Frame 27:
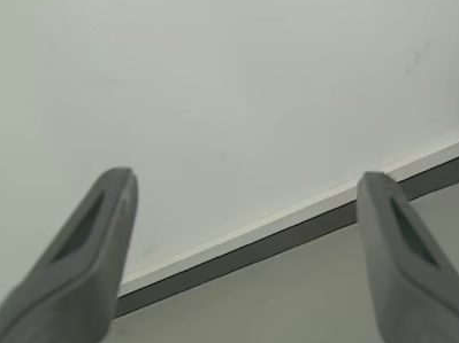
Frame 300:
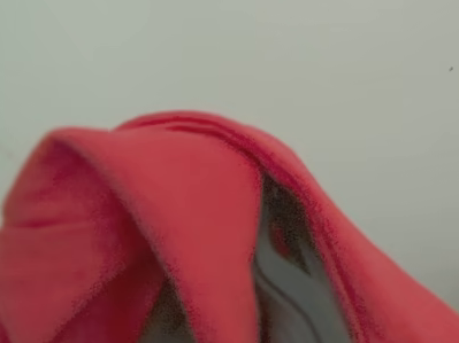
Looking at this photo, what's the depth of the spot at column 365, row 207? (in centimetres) about 72.7 cm
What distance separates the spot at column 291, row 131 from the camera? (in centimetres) about 65.0 cm
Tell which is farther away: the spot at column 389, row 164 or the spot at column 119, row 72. the spot at column 389, row 164
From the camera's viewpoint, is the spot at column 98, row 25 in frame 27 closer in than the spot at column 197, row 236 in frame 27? yes
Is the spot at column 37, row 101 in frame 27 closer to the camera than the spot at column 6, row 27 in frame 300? no
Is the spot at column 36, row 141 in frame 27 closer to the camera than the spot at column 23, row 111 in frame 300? no
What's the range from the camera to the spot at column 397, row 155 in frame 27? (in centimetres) about 77.6 cm
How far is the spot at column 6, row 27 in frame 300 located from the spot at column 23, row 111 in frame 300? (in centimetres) about 8.3 cm
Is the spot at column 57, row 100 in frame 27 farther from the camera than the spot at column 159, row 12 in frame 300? yes
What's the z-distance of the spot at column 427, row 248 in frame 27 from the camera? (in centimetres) about 8.9 cm
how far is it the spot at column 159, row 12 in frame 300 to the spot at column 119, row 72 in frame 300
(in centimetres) about 7.4 cm
